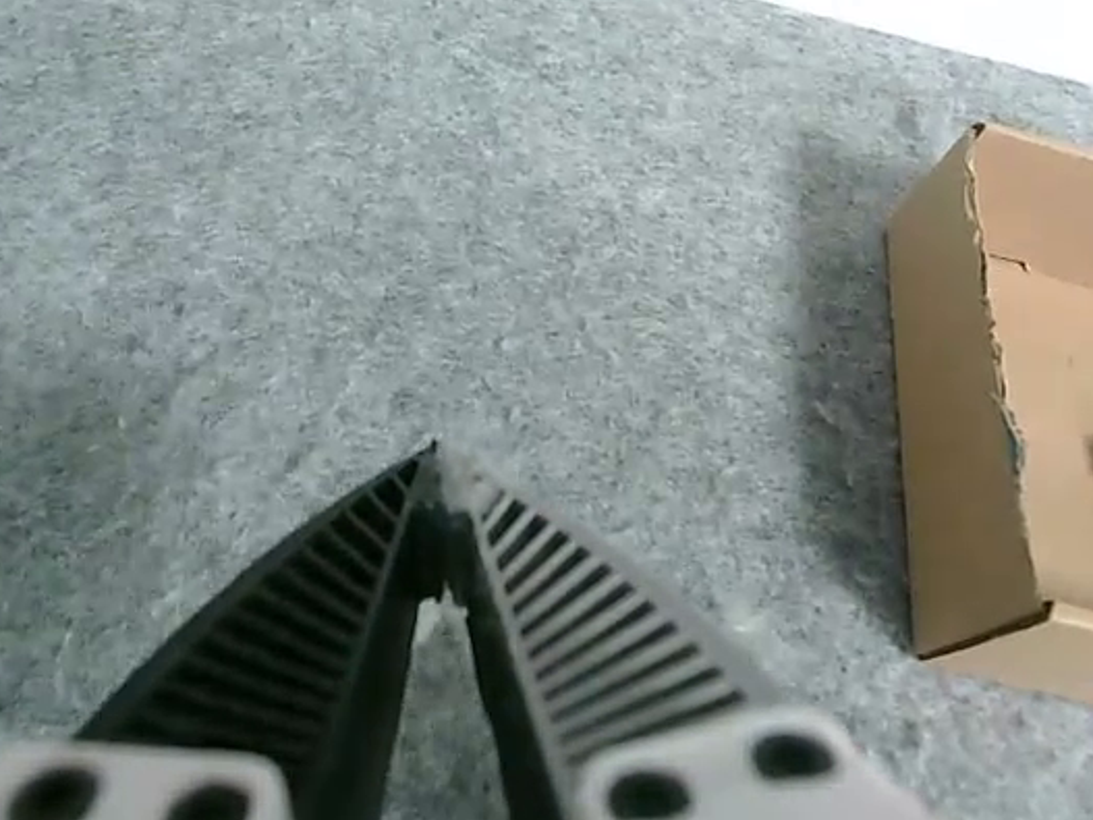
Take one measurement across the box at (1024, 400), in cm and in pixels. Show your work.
Actual size ~ 15.5 cm
Endpoints: (1024, 133), (1024, 686)
Apparent size = 686 - 133 = 553 px
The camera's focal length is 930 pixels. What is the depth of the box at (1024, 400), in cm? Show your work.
Distance from the camera = focal length * actual size / apparent size = 930 * 15.5 / 553 = 26.1 cm
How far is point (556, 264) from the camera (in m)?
0.286
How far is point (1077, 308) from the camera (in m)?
0.317
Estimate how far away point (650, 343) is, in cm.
27.8
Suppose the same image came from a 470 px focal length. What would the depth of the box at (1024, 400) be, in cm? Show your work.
Distance from the camera = focal length * actual size / apparent size = 470 * 15.5 / 553 = 13.2 cm
